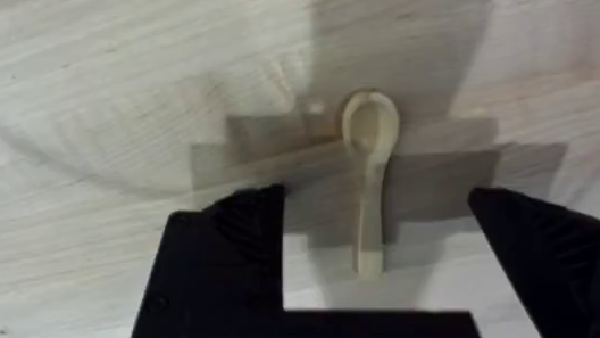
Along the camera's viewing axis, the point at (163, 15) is 6 inches out.
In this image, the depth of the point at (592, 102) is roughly 8 inches.
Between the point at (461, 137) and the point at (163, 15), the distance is 6 inches.
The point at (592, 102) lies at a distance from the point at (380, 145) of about 4 inches.
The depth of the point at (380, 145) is 8 inches.
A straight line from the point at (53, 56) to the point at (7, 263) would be 5 inches long.
